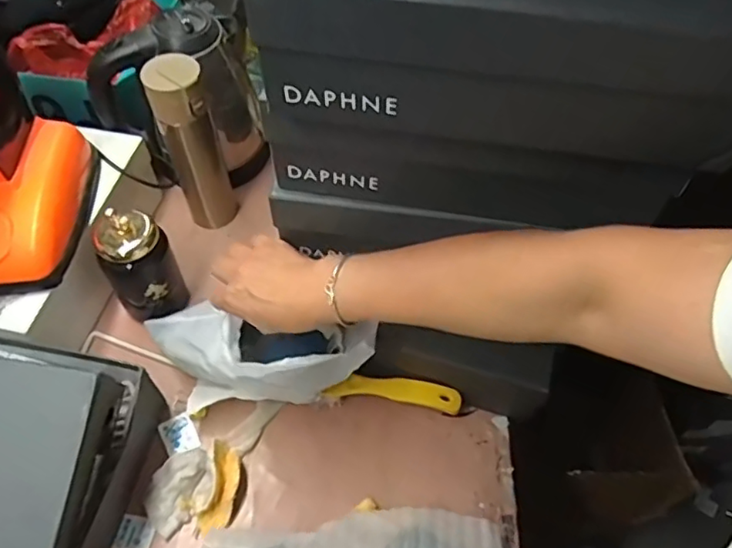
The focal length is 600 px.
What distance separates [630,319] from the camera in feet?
1.140

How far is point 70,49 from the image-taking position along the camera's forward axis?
0.803 m

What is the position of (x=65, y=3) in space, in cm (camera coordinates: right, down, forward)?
(-42.9, -38.6, 85.4)

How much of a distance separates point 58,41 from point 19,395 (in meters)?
0.513

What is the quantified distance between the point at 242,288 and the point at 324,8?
250 mm

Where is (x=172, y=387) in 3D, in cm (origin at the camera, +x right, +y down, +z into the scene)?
(-22.2, 13.0, 68.8)

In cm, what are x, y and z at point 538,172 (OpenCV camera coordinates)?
(11.9, -6.9, 41.1)

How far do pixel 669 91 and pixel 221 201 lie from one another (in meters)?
0.614

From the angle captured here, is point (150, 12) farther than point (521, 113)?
Yes

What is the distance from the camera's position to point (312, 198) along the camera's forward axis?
490 mm

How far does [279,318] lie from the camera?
0.501m

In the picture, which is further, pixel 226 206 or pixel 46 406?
pixel 226 206

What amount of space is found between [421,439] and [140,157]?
0.509 m

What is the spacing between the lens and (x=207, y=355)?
57.7cm

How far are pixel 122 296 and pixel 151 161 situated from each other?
7.86 inches

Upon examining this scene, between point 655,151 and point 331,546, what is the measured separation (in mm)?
405

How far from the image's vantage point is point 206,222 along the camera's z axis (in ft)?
2.753

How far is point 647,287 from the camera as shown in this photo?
12.96 inches

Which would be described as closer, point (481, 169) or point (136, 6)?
point (481, 169)

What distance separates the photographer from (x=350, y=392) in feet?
2.210

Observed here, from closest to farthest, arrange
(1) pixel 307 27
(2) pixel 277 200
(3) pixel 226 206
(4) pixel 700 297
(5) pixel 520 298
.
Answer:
(4) pixel 700 297
(1) pixel 307 27
(5) pixel 520 298
(2) pixel 277 200
(3) pixel 226 206

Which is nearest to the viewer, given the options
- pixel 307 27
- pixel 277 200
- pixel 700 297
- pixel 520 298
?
pixel 700 297

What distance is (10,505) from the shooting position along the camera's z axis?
48.8 cm
